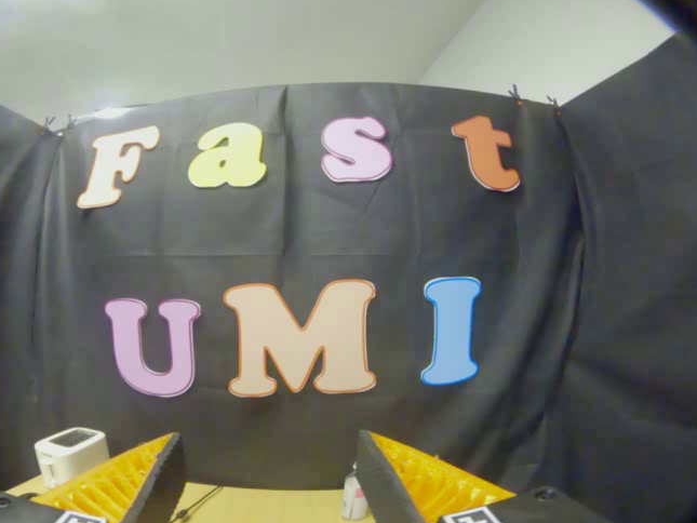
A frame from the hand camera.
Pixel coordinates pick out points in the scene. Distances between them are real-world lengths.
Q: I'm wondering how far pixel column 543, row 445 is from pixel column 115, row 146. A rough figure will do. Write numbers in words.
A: one hundred seventy-two centimetres
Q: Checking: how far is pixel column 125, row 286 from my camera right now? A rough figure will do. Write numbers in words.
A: seventy-nine centimetres
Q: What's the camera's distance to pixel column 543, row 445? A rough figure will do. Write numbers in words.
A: eighty-two centimetres
